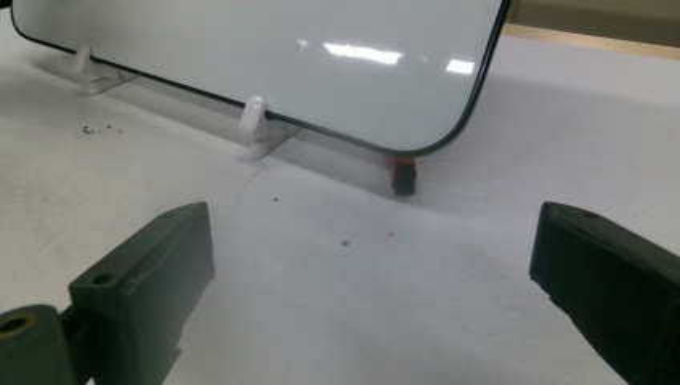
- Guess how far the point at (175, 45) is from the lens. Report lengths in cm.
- Maybe 22.4 centimetres.
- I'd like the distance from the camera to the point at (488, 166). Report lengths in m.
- About 0.200 metres from the camera.
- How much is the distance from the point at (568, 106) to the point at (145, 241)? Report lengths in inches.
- That's roughly 10.7 inches.
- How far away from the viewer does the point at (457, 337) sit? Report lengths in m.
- Around 0.131 metres.
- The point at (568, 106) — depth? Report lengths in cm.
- The camera is 24.1 centimetres from the point at (568, 106).
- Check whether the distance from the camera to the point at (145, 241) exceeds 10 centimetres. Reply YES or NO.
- NO
